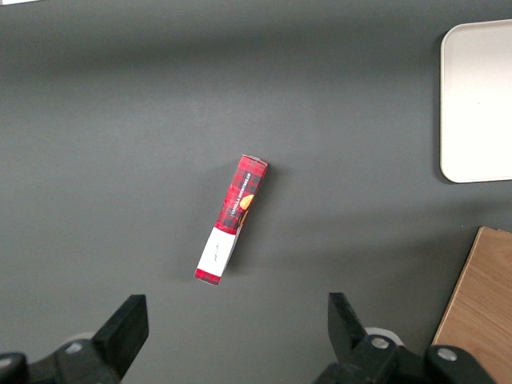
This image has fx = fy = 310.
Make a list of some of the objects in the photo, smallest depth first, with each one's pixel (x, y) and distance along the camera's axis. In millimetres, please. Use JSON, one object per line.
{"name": "red and white box", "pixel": [250, 172], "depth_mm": 484}
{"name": "brown wooden board", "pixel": [477, 319], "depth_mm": 490}
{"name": "white plastic tray", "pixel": [476, 58], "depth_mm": 509}

